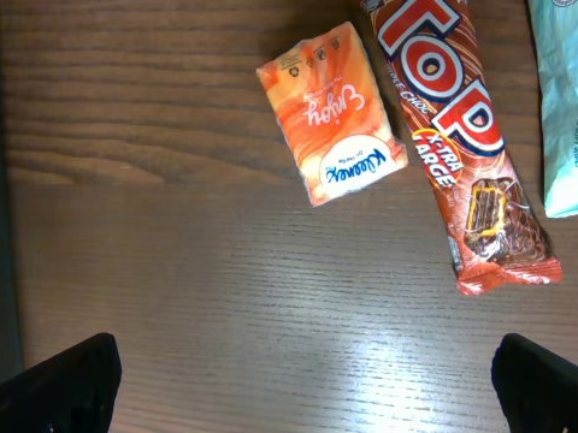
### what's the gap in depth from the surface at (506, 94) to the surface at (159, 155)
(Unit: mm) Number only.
39

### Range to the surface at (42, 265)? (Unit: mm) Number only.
262

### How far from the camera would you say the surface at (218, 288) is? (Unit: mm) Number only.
243

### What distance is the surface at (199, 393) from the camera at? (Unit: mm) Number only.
261

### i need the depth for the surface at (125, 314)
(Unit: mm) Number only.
259

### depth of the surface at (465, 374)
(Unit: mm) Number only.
226

